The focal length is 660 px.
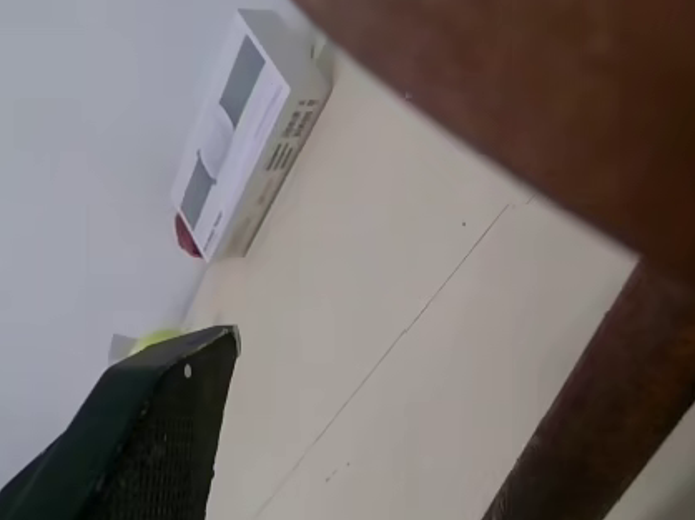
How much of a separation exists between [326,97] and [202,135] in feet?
0.509

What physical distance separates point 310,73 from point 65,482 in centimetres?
39.5

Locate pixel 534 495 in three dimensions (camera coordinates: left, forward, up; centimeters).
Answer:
(-2.3, 7.8, -2.9)

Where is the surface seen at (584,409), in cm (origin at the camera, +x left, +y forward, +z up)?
(-2.7, 7.2, -1.7)

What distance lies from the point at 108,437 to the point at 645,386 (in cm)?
5.6

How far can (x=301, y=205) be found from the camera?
15.83 inches

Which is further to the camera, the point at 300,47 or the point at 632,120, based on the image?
the point at 300,47

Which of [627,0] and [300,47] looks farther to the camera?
[300,47]

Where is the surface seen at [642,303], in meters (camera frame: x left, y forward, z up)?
(-0.031, 0.066, -0.004)

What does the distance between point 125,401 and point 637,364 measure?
5.5cm

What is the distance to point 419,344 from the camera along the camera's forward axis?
0.222 m

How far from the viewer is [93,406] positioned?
7.1 cm

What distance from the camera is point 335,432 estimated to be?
264mm

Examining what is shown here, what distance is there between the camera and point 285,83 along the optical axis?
0.414m

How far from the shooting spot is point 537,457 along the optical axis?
3.03 inches

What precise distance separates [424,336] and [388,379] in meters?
0.027

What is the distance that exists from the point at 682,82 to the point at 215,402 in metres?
0.069

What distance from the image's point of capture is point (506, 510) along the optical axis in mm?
84

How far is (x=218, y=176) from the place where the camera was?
20.30 inches

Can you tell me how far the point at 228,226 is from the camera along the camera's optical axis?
507 mm
